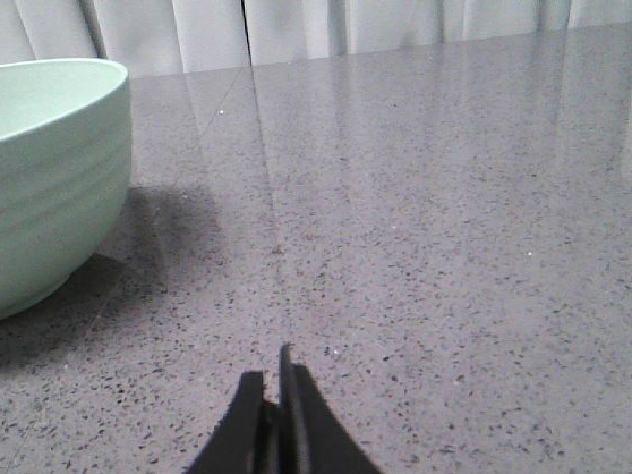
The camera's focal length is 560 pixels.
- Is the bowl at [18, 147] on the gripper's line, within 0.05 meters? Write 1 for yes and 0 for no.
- 0
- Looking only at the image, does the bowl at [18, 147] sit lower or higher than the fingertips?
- higher
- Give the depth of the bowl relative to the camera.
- 0.205 meters
